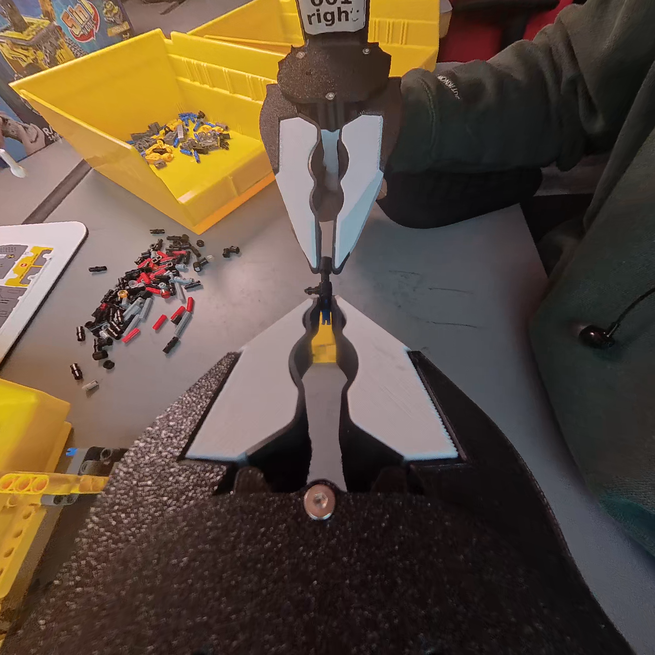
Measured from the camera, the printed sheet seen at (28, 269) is 11.8 inches away.
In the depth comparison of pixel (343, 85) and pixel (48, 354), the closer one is pixel (343, 85).
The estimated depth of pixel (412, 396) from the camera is 3.1 inches.
